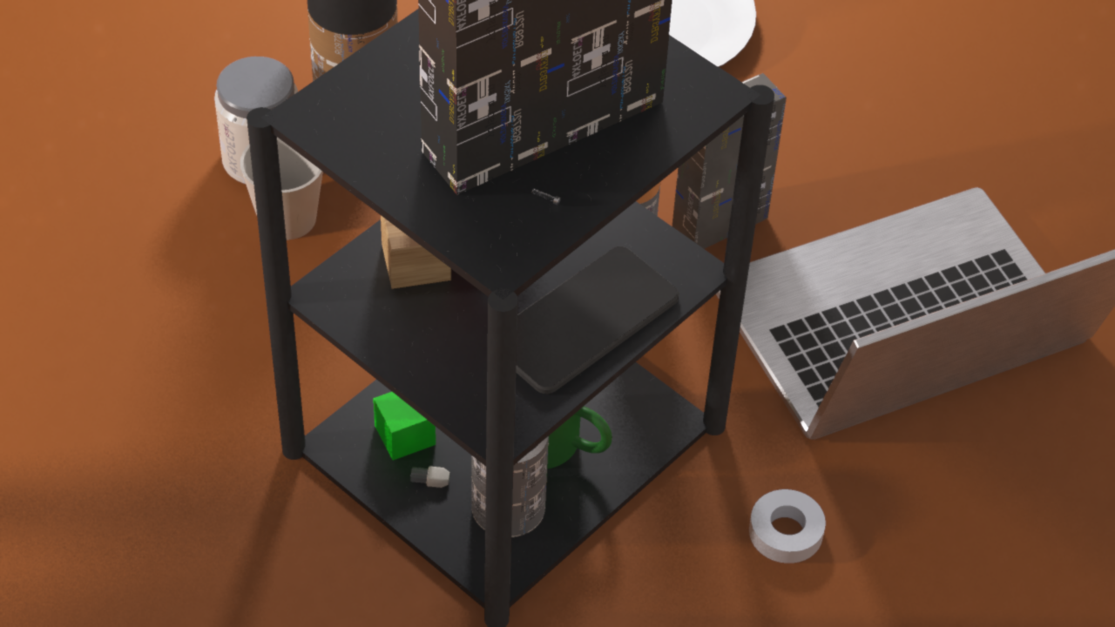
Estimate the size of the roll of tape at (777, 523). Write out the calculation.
Physical span ≈ 6.5 cm
Edge pixels: (751, 519), (823, 532)
Span in pixels = sqrt((823 - 751)^2 + (532 - 519)^2) = 73 px
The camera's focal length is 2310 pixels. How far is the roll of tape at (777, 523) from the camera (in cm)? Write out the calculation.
Distance = focal length * physical span / span in pixels = 2310 * 6.5 / 73 = 205.7 cm
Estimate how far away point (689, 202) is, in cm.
223.7
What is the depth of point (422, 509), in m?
2.07
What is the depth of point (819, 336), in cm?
220.2
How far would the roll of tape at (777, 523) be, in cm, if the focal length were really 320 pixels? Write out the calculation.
Distance = focal length * physical span / span in pixels = 320 * 6.5 / 73 = 28.5 cm
